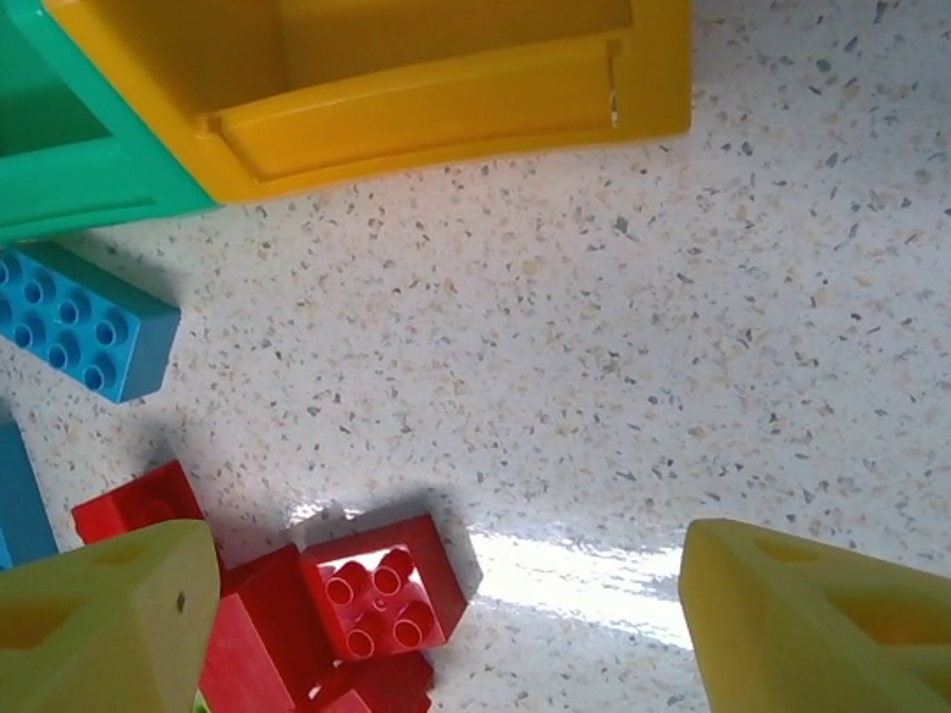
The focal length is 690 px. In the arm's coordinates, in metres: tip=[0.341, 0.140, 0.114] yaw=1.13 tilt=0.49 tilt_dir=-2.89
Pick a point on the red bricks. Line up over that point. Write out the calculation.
Red bricks: pixel (382, 590)
Spot straight below the gripper: (568, 391)
Gap right in the picture ≈ -0.049 m
Gap up in the picture ≈ -0.057 m
Picture right, in the arm's axes = (cos(yaw), sin(yaw)) = (cos(1.13), sin(1.13)) = (0.427, 0.904)
Picture up, in the arm's axes = (-sin(yaw), cos(yaw)) = (-0.904, 0.427)
Move = gap right · picture right + gap up · picture up = -0.049 · (0.427, 0.904) + (-0.057) · (-0.904, 0.427) = (0.031, -0.069) m
New position = tip + move = (0.341, 0.140) + (0.031, -0.069) = (0.372, 0.071) m
Length of the move = √(0.031² + (-0.069)²) = 0.076 m
Lined up before the move (within 0.02 m)? 0.076 ≥ 0.02, so no
